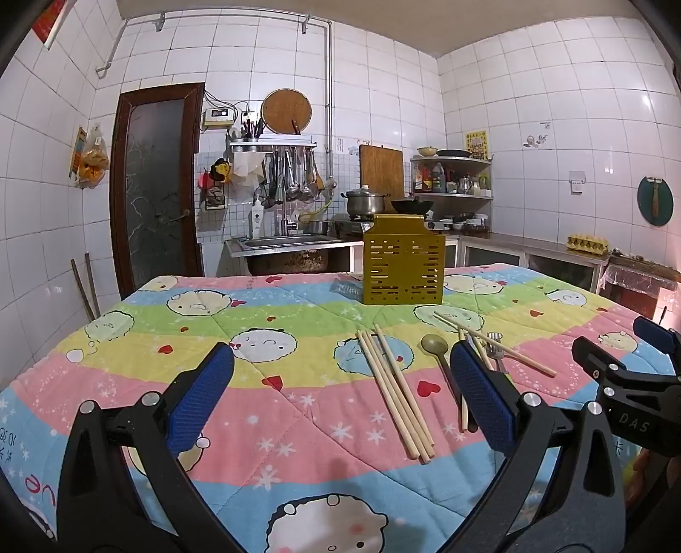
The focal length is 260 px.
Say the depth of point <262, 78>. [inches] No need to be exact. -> 57 inches
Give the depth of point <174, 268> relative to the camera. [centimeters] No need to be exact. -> 150 centimeters
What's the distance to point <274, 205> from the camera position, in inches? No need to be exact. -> 65 inches
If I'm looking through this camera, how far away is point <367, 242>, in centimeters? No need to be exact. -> 46 centimeters
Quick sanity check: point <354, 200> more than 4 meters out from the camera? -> no
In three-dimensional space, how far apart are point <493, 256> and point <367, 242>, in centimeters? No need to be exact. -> 144 centimeters
